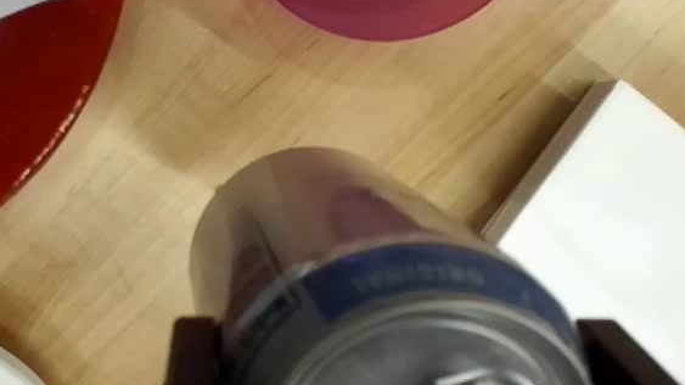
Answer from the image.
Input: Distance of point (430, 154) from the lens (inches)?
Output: Looks like 14.7 in.
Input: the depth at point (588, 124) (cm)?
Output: About 35.2 cm from the camera.
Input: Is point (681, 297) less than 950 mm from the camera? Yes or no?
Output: yes
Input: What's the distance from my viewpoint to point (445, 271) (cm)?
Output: I'd estimate 14.4 cm.
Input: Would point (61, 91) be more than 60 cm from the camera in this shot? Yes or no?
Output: no
